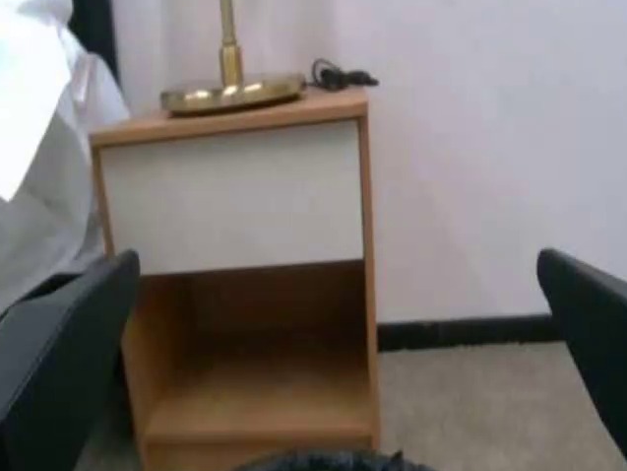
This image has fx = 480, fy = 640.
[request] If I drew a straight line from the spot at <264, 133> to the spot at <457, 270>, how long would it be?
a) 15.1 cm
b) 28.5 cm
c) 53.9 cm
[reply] c
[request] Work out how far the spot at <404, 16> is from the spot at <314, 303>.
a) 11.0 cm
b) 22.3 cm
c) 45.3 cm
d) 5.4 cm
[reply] c
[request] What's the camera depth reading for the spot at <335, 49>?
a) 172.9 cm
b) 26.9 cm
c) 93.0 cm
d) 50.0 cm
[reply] c
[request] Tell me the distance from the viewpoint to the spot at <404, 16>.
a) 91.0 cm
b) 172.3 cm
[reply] a
